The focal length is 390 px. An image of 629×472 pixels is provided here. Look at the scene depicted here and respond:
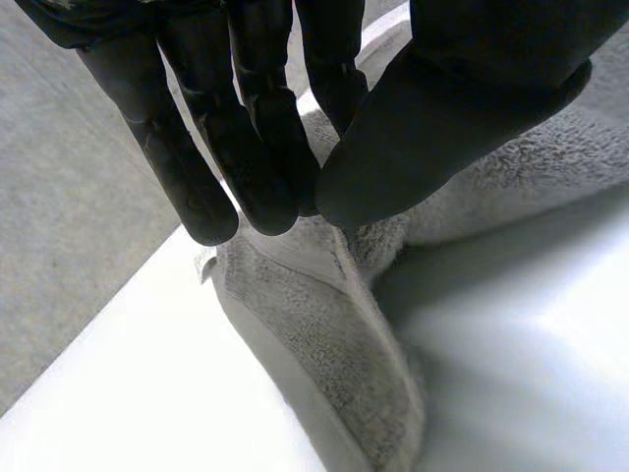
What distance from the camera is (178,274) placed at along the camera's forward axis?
51.9cm

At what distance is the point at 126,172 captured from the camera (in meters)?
0.644

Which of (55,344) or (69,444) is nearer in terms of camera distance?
(69,444)

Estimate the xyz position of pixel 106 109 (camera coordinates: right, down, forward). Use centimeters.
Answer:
(-34.0, -21.1, 62.4)

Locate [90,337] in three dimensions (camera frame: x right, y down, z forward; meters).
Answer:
(-0.328, 0.144, 0.560)

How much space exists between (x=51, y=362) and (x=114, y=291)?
135mm

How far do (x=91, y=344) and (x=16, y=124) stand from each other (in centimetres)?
33.8

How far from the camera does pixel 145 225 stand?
0.665m

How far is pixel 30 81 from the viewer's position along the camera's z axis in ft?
1.854

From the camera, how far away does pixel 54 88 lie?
1.907 feet

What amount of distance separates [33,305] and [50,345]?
68mm

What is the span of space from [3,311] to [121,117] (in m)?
0.343

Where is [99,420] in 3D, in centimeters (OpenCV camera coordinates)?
(-21.7, 18.2, 38.5)

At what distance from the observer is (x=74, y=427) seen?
0.404 metres

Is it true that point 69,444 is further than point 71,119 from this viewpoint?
No

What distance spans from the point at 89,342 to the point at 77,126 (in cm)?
33.4

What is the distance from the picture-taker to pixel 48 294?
1.917 ft

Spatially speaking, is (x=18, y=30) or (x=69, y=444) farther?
(x=18, y=30)

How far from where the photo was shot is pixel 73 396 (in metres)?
0.456

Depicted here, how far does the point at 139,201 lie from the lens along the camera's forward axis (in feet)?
2.157

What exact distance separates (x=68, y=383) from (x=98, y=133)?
38.1 cm
